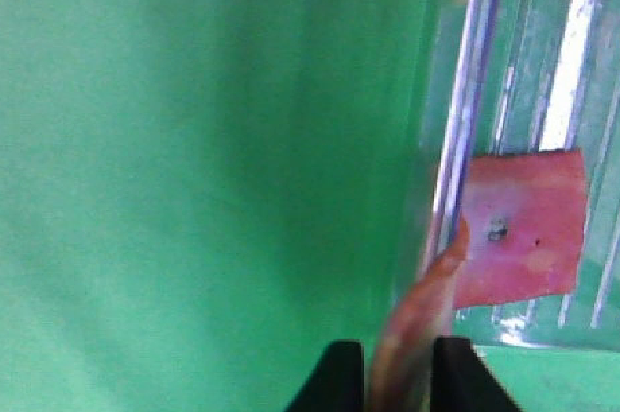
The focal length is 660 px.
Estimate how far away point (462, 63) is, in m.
0.132
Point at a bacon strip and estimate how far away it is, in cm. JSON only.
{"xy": [522, 228], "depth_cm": 19.0}
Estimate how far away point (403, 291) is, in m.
0.187
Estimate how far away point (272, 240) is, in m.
0.179
